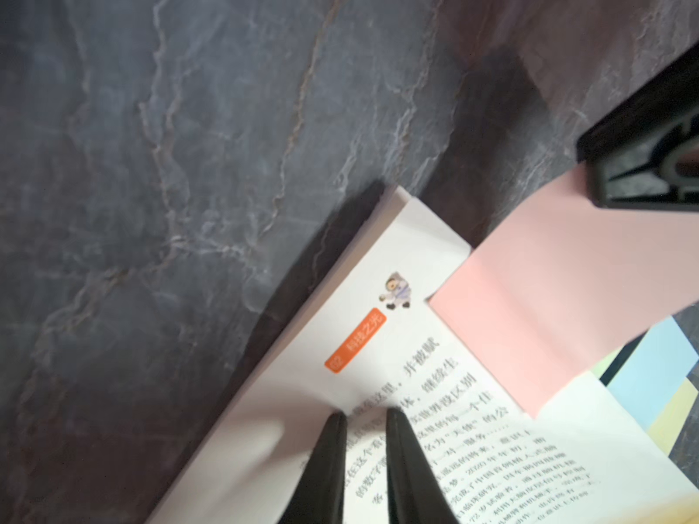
<question>Find the distance between the pink sticky note at pixel x=586, y=281 and the camera. Tell me briefly.</question>
<answer>Somewhere near 7.9 cm.</answer>
<question>how far is it point x=39, y=438 to the pink sticky note at pixel x=586, y=281
Tell me briefly.</question>
<answer>I get 15.1 cm.</answer>
<question>When you look at this picture and think about how far things are from the camera, which would you say is nearer, point x=502, y=53 or point x=649, y=90? Tell me briefly.</question>
<answer>Point x=649, y=90, by the look of it.</answer>
<question>Depth of point x=451, y=363 from the viewer? Tell me briefly.</question>
<answer>The camera is 9.9 cm from point x=451, y=363.</answer>
<question>Looking at this photo, what's the depth of point x=617, y=258? Tell me briefly.</question>
<answer>Point x=617, y=258 sits about 7.4 cm away.</answer>
<question>What is the distance between the camera and point x=631, y=99? Tell me briefly.</question>
<answer>That's 6.6 cm.</answer>
<question>Camera distance of point x=447, y=400? Tell me briefly.</question>
<answer>Point x=447, y=400 sits about 10.2 cm away.</answer>
